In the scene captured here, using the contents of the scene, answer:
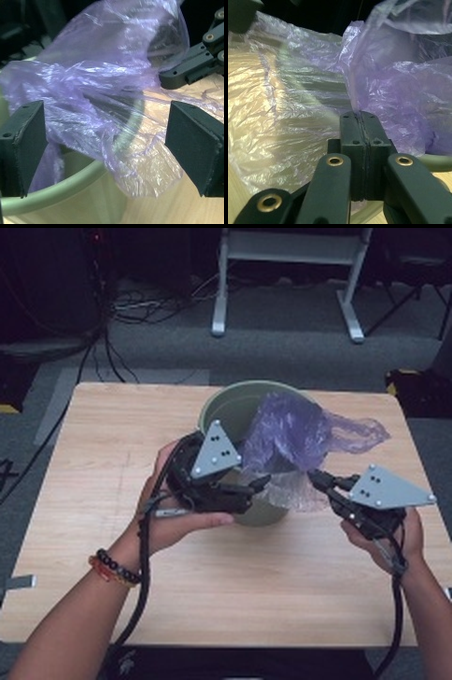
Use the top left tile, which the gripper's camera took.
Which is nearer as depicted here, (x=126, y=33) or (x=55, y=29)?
(x=126, y=33)

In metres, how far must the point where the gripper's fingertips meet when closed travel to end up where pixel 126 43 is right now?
0.09

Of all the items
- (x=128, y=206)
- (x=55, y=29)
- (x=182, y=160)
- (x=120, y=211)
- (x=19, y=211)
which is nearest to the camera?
(x=182, y=160)

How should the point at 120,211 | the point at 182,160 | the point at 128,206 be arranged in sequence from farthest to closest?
the point at 128,206 > the point at 120,211 > the point at 182,160

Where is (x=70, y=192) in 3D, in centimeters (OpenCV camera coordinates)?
(-2.8, 5.4, 13.2)

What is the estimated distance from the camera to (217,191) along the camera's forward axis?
3.25 inches

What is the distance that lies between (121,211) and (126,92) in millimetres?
196

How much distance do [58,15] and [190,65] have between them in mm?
1418

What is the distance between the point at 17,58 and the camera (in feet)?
6.75

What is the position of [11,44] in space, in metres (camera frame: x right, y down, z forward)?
(-1.029, -0.696, 1.975)

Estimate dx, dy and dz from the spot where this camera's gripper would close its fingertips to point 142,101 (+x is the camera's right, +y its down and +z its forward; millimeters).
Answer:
(28, -17, 61)

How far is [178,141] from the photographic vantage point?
10.0 centimetres

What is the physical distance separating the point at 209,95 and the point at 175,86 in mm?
29

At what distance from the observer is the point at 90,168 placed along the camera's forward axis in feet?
0.46

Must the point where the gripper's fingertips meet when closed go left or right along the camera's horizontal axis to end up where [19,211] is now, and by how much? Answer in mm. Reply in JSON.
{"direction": "left", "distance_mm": 57}

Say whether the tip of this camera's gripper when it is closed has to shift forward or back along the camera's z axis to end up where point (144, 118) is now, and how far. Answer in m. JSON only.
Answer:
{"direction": "forward", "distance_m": 0.058}

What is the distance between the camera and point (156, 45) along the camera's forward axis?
16.9cm

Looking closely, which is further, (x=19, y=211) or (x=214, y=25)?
(x=214, y=25)

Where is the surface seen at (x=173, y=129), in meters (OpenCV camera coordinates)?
(0.030, 0.009, 0.104)

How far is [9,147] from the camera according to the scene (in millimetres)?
67

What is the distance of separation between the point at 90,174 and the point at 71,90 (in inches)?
2.71

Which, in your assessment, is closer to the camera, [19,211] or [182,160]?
[182,160]

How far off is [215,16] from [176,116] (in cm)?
12.4

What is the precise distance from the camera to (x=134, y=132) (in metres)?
0.16

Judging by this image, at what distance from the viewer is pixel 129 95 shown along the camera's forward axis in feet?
0.56

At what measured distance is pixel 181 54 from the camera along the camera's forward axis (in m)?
0.17
